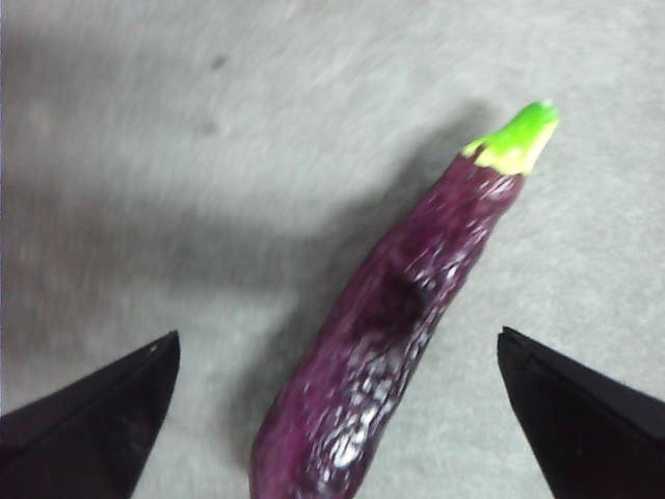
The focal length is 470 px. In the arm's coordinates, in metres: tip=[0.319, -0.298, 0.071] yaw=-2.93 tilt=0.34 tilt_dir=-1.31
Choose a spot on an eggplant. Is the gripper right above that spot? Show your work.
Eggplant: pixel (390, 334)
Going straight down, the gripper lands at: (342, 325)
Offset right in the picture ≈ 0.016 m
Offset up in the picture ≈ -0.002 m
Picture right, in the arm's axes = (cos(yaw), sin(yaw)) = (cos(-2.93), sin(-2.93)) = (-0.978, -0.210)
Picture up, in the arm's axes = (-sin(yaw), cos(yaw)) = (0.210, -0.978)
Move = offset right * picture right + offset up * picture up = 0.016 * (-0.978, -0.210) + (-0.002) * (0.210, -0.978) = (-0.016, -0.001) m
Goal = tip + move = (0.319, -0.298) + (-0.016, -0.001) = (0.303, -0.299) m
Length of the move = sqrt((-0.016)^2 + (-0.001)^2) = 0.016 m
Lined up (within 0.02 m)? 0.016 < 0.02, so yes
